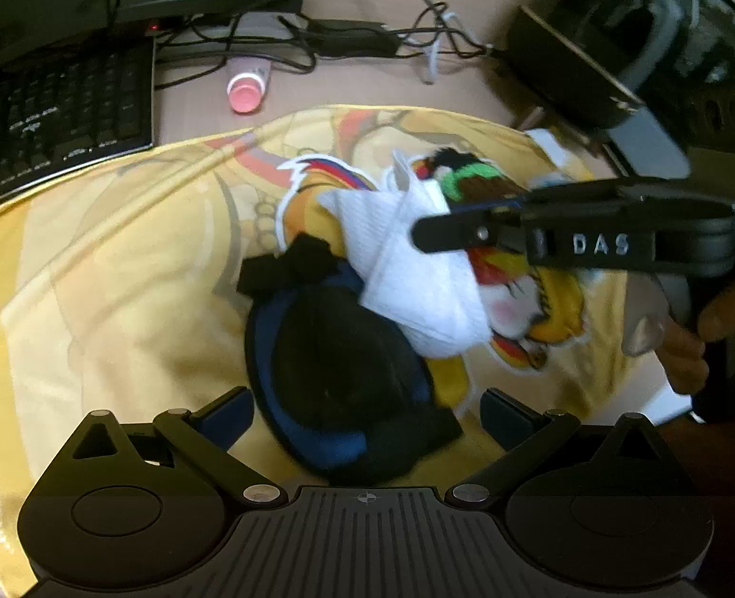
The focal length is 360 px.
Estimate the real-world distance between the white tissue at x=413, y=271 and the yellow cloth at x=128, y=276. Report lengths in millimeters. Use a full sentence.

Measured point to point, the white tissue at x=413, y=271 and the yellow cloth at x=128, y=276 are 170 mm apart.

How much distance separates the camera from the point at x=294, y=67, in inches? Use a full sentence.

From the lens, the point at x=294, y=67 is about 12.0 in away.

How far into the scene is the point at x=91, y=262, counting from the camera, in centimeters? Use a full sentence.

The distance from the camera to the point at x=91, y=262 is 17.8 cm.

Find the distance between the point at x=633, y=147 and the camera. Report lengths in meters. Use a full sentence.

The distance from the camera to the point at x=633, y=147 is 0.430 m.

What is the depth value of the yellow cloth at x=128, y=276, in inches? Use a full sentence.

Seen from the camera, the yellow cloth at x=128, y=276 lies at a depth of 7.3 in.

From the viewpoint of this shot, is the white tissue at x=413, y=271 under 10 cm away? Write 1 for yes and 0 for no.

0

